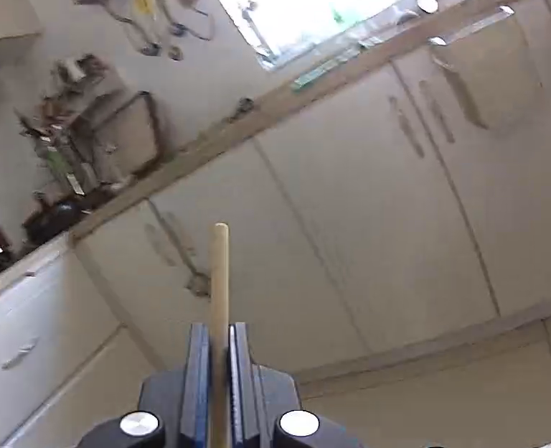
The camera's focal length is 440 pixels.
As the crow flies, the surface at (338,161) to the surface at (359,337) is 49.4 cm.
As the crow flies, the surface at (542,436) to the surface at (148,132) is 161.0 cm.
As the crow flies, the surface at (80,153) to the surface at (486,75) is 159.5 cm.
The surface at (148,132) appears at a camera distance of 164.5 cm.
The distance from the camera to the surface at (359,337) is 118.0 cm.
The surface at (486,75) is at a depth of 70.9 cm.
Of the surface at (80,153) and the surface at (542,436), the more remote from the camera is the surface at (80,153).
